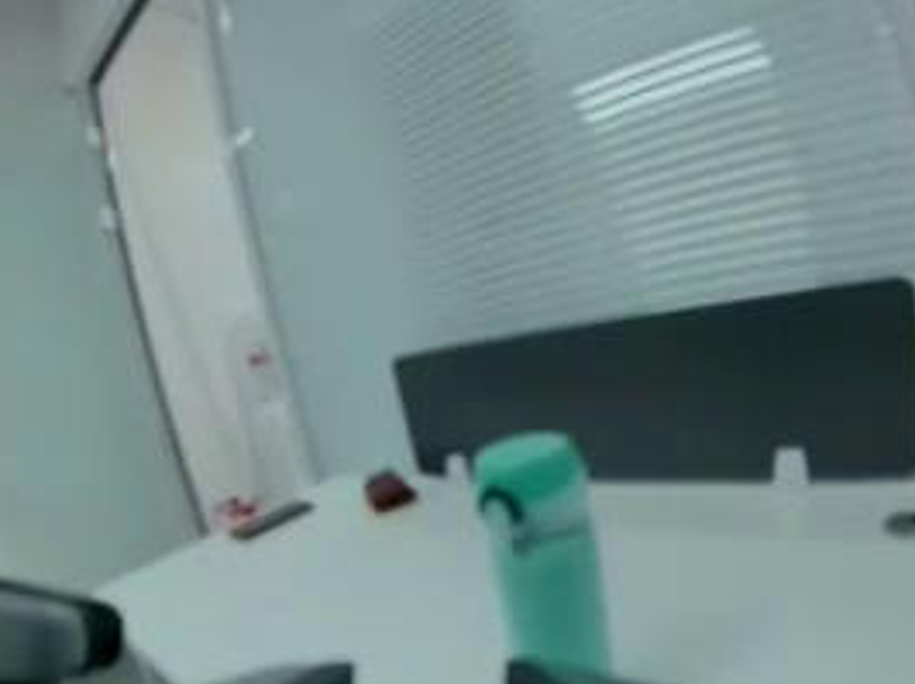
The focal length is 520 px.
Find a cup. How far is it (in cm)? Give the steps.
Pixel: (538, 555)
Endpoints: (493, 561), (595, 547)
Size in pixels = √((595 − 493)² + (561 − 547)²) = 103 px
Physical size ≈ 5.6 cm
Distance from the camera = focal length × physical size / size in pixels = 520 × 5.6 / 103 = 28.3 cm
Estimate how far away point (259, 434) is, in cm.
245.6
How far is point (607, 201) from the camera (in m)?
0.663
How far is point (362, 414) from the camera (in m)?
1.106
